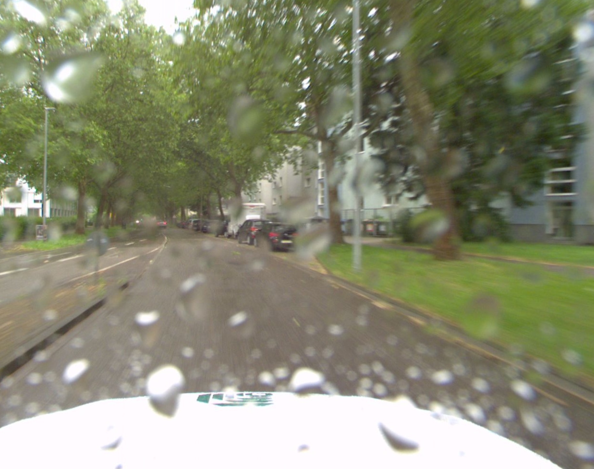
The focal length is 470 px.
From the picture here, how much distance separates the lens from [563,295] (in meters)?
8.20

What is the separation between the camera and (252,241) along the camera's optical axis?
1116 inches

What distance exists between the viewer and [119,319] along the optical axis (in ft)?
21.9

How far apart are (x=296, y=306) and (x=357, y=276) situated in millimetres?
3338

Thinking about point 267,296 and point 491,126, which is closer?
point 267,296

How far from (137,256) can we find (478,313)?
14754 millimetres

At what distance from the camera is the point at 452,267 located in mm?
12607

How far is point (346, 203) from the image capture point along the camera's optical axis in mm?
47554

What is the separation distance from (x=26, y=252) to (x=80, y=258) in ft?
19.1

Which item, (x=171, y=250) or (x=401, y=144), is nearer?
(x=171, y=250)

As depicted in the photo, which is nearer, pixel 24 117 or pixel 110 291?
pixel 110 291

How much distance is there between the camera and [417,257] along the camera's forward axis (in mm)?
14993

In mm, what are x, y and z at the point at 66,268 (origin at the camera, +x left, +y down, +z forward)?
(7169, 1056, 13502)

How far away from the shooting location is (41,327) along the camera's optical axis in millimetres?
5641

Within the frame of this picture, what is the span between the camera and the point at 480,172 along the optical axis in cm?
2276

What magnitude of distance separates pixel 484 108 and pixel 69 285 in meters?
19.1

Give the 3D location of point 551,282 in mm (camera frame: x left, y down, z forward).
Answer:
(-4738, 885, 9801)

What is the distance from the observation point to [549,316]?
20.9 ft

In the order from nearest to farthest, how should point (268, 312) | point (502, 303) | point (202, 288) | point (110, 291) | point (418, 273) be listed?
1. point (502, 303)
2. point (268, 312)
3. point (110, 291)
4. point (202, 288)
5. point (418, 273)

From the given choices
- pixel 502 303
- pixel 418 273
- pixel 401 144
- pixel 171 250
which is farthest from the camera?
pixel 401 144

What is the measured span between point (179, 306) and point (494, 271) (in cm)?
761

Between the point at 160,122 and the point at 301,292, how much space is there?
123 feet

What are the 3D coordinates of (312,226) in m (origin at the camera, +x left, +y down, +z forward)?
(-0.64, -0.46, 26.35)
